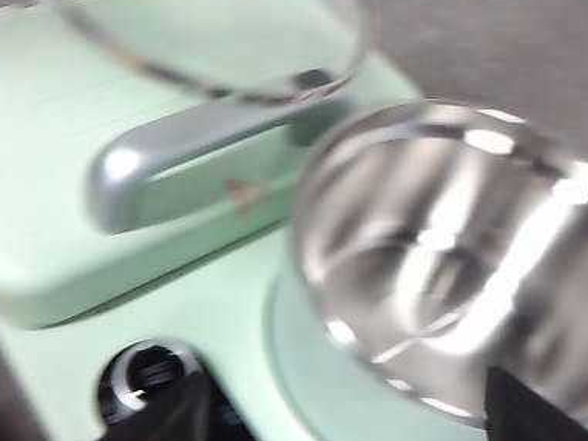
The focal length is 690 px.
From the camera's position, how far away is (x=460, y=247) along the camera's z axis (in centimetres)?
34.6

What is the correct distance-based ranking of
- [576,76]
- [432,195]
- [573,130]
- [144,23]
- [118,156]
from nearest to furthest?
[118,156], [432,195], [144,23], [573,130], [576,76]

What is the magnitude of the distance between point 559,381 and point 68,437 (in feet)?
0.671

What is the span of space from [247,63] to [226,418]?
0.646ft

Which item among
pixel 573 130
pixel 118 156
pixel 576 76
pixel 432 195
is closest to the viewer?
pixel 118 156

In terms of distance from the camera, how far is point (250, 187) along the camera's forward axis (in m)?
0.344

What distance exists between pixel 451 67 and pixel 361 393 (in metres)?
0.386

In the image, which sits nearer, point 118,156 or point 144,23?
point 118,156

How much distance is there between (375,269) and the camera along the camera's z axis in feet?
1.165

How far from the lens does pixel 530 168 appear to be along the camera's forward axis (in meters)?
0.318

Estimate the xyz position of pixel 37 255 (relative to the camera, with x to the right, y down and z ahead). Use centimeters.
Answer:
(-10.8, 1.5, 30.4)

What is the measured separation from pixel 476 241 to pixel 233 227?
0.121 meters

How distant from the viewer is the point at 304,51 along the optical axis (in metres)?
0.411

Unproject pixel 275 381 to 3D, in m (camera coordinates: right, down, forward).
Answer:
(-0.008, 0.074, 0.319)

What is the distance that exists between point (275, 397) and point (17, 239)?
0.428ft

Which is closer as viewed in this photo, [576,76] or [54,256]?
[54,256]

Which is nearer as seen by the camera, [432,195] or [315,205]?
[315,205]

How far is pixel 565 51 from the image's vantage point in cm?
61.0

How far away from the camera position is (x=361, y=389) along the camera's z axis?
250 mm

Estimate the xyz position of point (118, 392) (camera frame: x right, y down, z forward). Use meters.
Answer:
(-0.071, 0.070, 0.289)

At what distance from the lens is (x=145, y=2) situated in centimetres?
41.9

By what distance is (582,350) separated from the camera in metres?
0.286

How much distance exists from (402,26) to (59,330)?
1.310 ft
